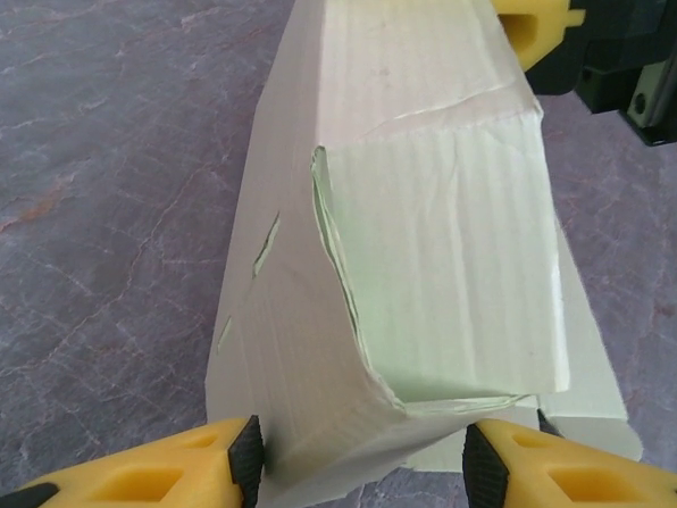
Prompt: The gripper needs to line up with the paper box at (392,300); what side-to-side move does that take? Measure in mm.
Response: Right by 4mm.

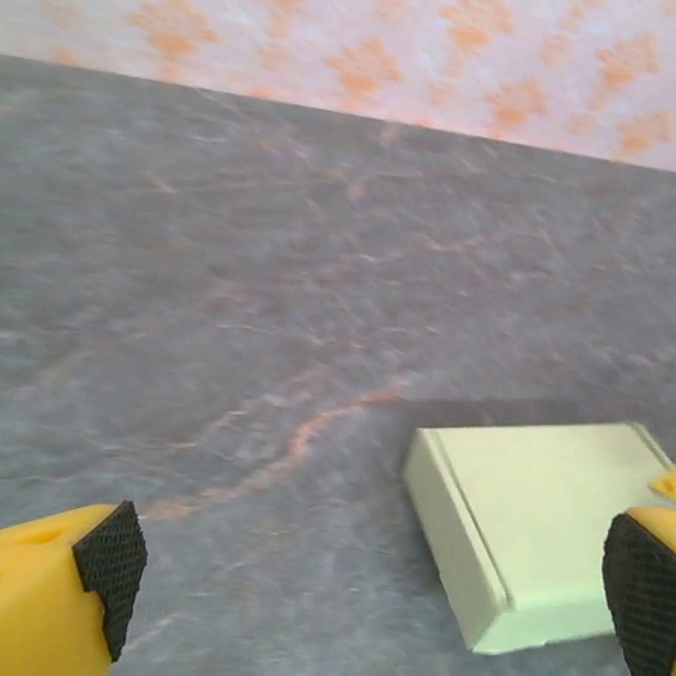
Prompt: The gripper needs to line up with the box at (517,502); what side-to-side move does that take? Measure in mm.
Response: Right by 71mm.

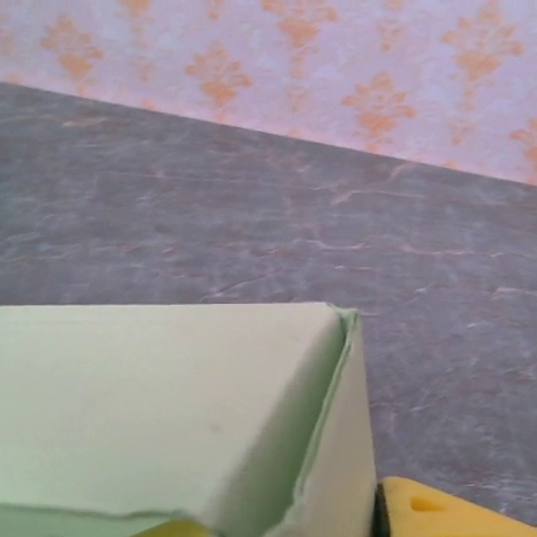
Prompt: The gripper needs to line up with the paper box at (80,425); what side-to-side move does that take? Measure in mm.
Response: Left by 47mm.

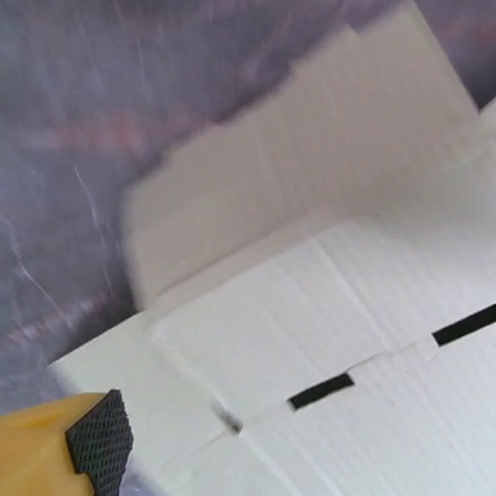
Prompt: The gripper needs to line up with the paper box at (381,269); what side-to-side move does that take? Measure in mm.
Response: Right by 10mm.

